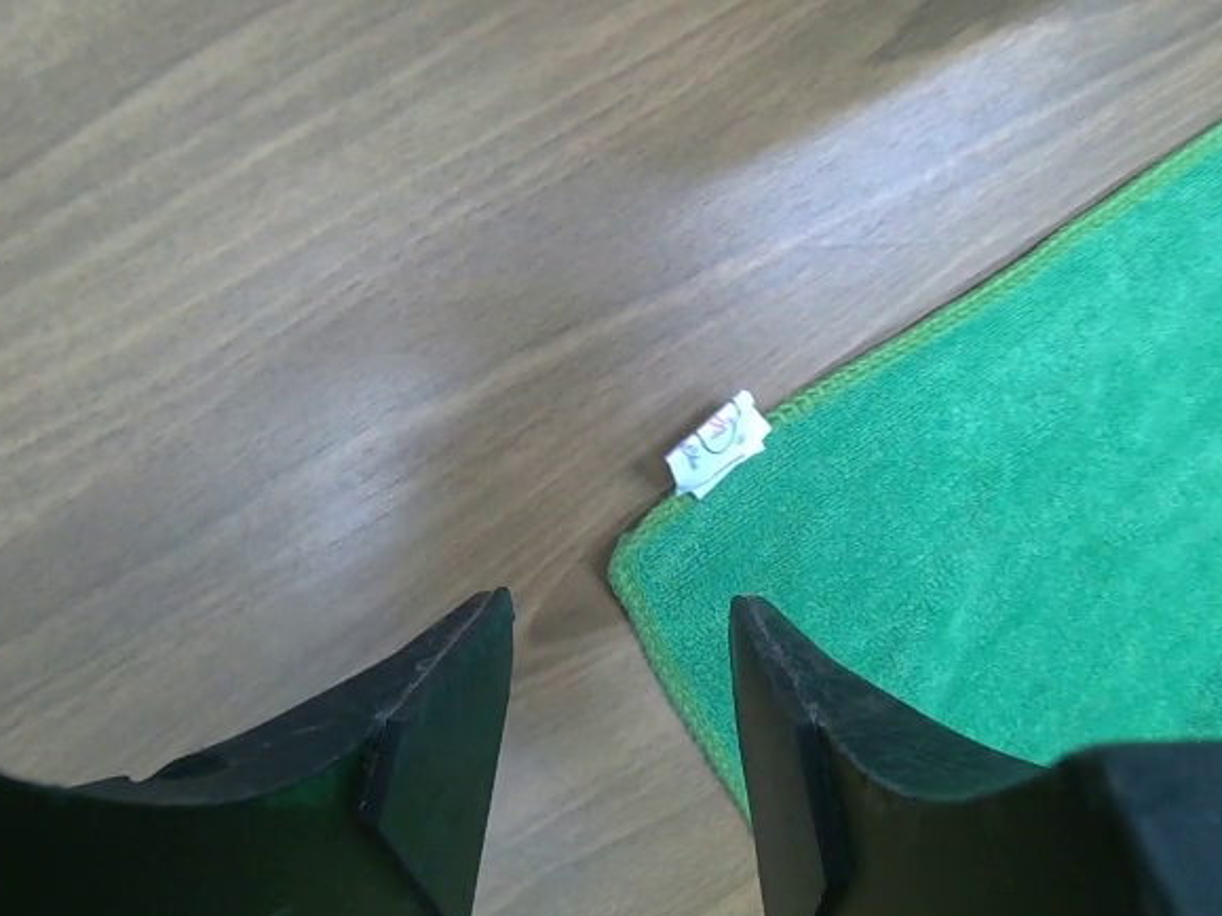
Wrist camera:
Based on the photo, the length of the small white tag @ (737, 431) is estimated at 2.7 cm.
